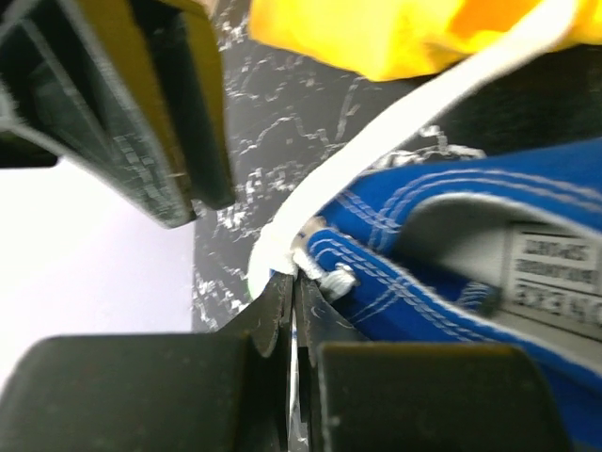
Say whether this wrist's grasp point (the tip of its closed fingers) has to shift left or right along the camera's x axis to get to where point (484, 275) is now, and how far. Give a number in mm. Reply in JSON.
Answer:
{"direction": "right", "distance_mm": 60}

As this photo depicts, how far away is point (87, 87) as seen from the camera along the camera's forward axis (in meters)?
0.124

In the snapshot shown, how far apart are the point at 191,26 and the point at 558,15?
0.126 meters

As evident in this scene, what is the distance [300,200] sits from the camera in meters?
0.113

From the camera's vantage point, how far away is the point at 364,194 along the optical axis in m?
0.102

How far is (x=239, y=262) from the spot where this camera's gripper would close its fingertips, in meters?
0.269

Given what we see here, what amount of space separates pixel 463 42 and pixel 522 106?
0.042 m

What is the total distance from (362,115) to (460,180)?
13.9 cm

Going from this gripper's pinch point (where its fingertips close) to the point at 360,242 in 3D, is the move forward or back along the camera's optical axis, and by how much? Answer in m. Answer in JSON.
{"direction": "back", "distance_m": 0.043}

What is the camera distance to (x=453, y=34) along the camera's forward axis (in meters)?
0.095

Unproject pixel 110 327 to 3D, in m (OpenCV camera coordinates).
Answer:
(-0.329, 0.168, 0.624)

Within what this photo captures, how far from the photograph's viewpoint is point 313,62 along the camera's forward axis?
258 mm

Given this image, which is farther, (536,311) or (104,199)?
(104,199)

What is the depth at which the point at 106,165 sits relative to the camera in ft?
0.432

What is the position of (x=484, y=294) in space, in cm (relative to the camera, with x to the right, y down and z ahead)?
(5.4, 1.9, 10.8)

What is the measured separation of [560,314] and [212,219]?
482mm

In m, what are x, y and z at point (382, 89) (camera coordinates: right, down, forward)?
(0.042, -0.073, 0.190)

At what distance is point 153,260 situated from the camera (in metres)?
0.647

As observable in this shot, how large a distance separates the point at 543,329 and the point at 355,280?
0.052m

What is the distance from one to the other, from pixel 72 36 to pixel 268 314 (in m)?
0.115

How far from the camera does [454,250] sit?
0.120 m

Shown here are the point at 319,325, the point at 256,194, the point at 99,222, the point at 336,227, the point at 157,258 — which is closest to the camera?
the point at 319,325

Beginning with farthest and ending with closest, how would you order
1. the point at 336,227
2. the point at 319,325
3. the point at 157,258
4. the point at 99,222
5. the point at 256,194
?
the point at 157,258 → the point at 99,222 → the point at 256,194 → the point at 336,227 → the point at 319,325

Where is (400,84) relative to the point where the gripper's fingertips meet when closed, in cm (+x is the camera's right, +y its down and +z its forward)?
(5.0, -9.0, 2.8)

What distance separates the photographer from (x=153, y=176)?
0.122 meters

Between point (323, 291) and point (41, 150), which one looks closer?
point (323, 291)
